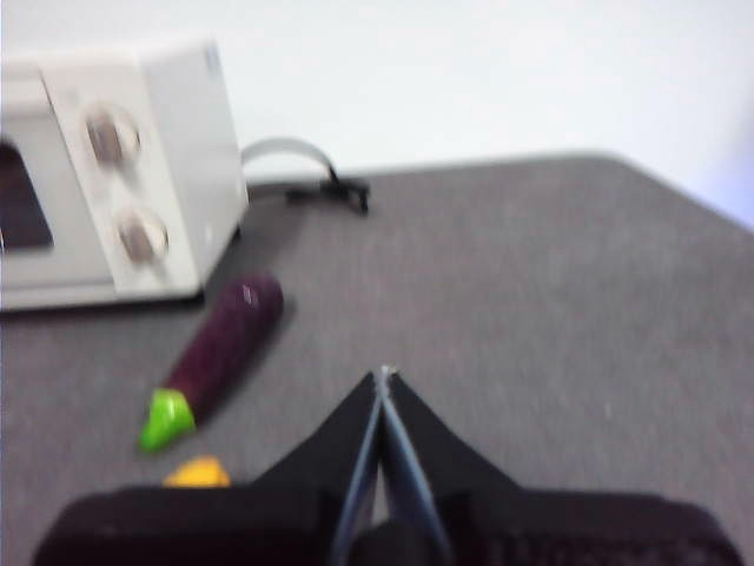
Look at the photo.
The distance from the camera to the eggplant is 33.9 cm.
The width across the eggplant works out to 3.8 cm.
